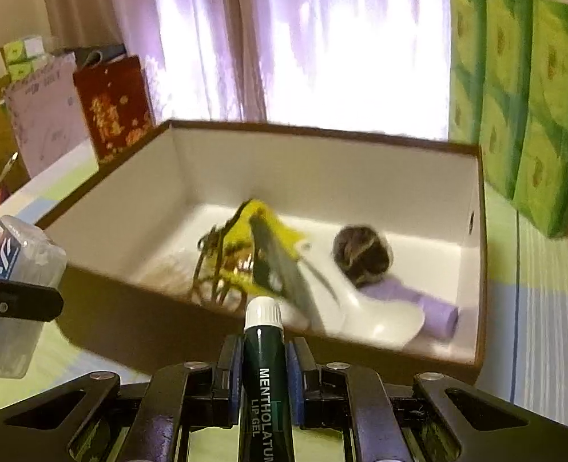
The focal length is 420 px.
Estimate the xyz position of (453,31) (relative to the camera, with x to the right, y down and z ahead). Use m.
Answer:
(0.233, -0.271, 0.505)

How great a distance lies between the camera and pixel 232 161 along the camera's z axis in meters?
0.472

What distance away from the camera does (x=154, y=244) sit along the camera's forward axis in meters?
0.469

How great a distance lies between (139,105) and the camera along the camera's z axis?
599 mm

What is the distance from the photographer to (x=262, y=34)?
1.390 meters

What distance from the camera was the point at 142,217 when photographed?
45.2 cm

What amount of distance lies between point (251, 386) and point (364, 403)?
0.045 metres

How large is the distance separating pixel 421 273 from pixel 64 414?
1.231 feet

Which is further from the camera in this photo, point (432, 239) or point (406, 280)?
point (432, 239)

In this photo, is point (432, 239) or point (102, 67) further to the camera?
point (102, 67)

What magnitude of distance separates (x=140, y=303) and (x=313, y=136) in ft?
0.801

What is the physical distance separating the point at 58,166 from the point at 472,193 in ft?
2.109

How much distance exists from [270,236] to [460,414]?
0.864ft

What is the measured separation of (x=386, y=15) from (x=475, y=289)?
126.3 centimetres

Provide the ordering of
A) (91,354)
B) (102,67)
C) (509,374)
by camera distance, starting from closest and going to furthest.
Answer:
(509,374) → (91,354) → (102,67)

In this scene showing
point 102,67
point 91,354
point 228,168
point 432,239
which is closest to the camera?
point 91,354

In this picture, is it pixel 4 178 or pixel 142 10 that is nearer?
pixel 4 178

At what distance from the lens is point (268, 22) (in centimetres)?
136.8

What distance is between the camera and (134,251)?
1.465 ft

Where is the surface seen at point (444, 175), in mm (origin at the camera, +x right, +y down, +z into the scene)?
(153, -53, 387)

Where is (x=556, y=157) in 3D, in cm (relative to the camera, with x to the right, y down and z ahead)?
(29.0, -7.9, 38.4)

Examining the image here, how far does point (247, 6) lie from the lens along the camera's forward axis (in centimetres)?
132.4

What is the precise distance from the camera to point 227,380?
0.311 feet
